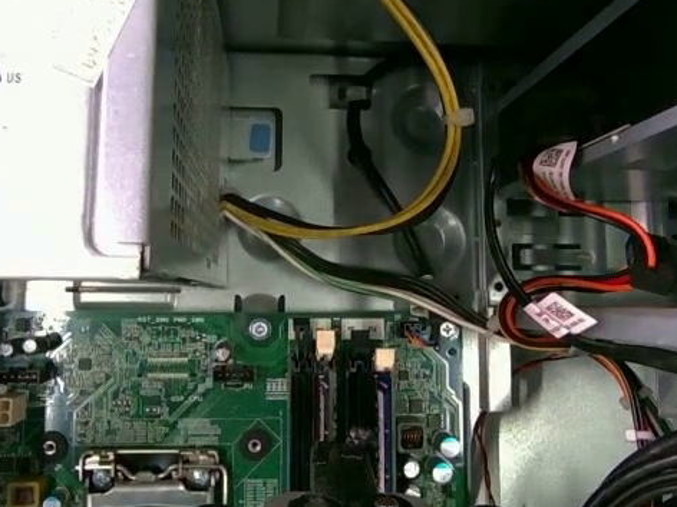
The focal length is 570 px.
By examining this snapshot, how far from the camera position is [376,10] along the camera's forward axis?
197mm

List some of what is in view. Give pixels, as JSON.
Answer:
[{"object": "bundled cables", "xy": [449, 146]}]

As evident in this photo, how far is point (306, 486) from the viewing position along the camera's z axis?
21.0 centimetres

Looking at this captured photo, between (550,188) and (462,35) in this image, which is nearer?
(550,188)

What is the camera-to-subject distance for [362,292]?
218 mm

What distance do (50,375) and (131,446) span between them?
1.56 inches

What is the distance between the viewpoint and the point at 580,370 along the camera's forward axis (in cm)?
24.7

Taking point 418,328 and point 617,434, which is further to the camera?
point 617,434

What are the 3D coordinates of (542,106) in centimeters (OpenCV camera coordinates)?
(7.0, -5.0, 19.7)

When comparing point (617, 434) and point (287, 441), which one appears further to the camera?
point (617, 434)

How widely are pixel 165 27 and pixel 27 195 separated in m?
0.033

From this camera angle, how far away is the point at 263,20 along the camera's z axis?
0.208m

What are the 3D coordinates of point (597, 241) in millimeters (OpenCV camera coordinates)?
(107, -5, 240)

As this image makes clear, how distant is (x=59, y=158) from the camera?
0.246 ft

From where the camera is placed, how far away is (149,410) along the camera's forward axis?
0.209 m

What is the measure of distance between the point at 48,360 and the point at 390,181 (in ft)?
0.495

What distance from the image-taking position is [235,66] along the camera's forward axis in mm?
234
